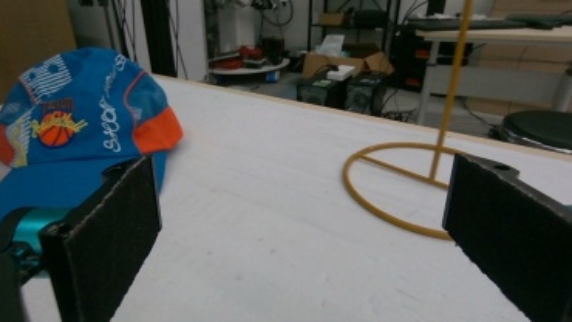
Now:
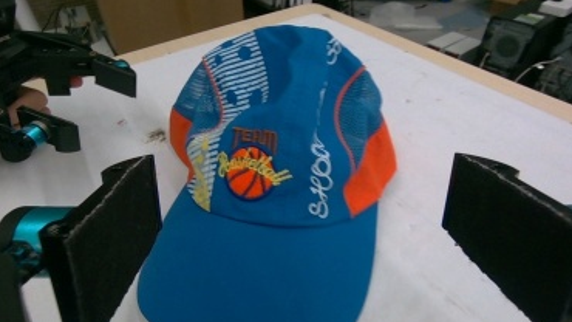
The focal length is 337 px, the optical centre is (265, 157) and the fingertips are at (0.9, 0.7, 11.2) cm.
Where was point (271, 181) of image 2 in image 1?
[73, 129]
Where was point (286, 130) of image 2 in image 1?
[80, 96]
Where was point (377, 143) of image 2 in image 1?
[163, 117]
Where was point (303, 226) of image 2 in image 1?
[102, 157]
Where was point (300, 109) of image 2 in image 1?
[89, 83]
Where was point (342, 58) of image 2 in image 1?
[128, 66]
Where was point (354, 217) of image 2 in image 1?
[143, 154]
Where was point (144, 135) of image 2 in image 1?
out of view
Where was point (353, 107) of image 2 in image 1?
[138, 93]
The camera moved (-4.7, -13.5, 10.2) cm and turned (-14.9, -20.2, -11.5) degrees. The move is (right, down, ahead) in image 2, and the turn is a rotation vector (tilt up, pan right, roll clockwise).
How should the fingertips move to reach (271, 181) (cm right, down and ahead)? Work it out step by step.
Same point in image 1: (73, 129)
Lens distortion: small
Without the rotation = (73, 129) rotated by (14.9, 20.2, 11.5) degrees = (218, 20)
Disparity in y = 20 − 181 = -161 px
Pixels from centre = 20 − 157 = -137 px
Depth = (focal length × move down − pixels from centre × move ahead) ÷ disparity = (337 × (-13.5) − (-137) × 10.2) ÷ (-161) = (-4549.5 − (-1397.4)) ÷ (-161) = -3152.1 ÷ (-161) = 19.6 cm
Right of the camera = (x − centre x) × depth ÷ focal length = (271 − 265) × 19.6 ÷ 337 = 0.3 cm
Down from the camera = (y − centre y) × depth ÷ focal length = (181 − 157) × 19.6 ÷ 337 = 1.4 cm
From the fingertips = (right, down, depth) − fingertips = (0.3, 1.4, 19.6) − (0.9, 0.7, 11.2) = (-0.6, 0.7, 8.4) cm
Between the fingers? no
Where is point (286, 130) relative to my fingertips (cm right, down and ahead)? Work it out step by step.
Same point in image 1: (80, 96)
Lens distortion: small
Without the rotation = (80, 96) rotated by (14.9, 20.2, 11.5) degrees = (228, -13)
Disparity in y = -13 − 130 = -143 px
Pixels from centre = -13 − 157 = -170 px
Depth = (focal length × move down − pixels from centre × move ahead) ÷ disparity = (337 × (-13.5) − (-170) × 10.2) ÷ (-143) = (-4549.5 − (-1734)) ÷ (-143) = -2815.5 ÷ (-143) = 19.7 cm
Right of the camera = (x − centre x) × depth ÷ focal length = (286 − 265) × 19.7 ÷ 337 = 1.2 cm
Down from the camera = (y − centre y) × depth ÷ focal length = (130 − 157) × 19.7 ÷ 337 = -1.6 cm
From the fingertips = (right, down, depth) − fingertips = (1.2, -1.6, 19.7) − (0.9, 0.7, 11.2) = (0.3, -2.3, 8.5) cm
Between the fingers? no
